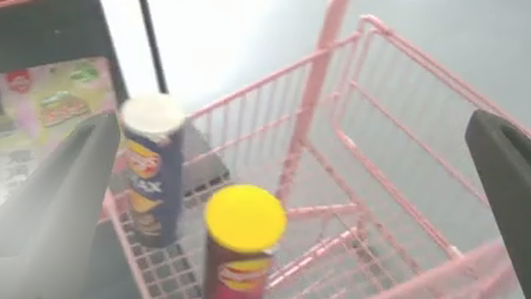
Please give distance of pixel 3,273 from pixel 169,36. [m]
2.12 metres.
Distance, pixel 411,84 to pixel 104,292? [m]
1.32 metres.
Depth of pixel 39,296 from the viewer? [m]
0.08 metres.
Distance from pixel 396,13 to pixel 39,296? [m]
2.31 metres.
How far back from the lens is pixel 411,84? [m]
1.77 metres.
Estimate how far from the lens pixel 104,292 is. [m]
1.06 metres.
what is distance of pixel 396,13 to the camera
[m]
2.18 metres.
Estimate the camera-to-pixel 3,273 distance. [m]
0.07 metres.
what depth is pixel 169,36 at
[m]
2.08 metres.
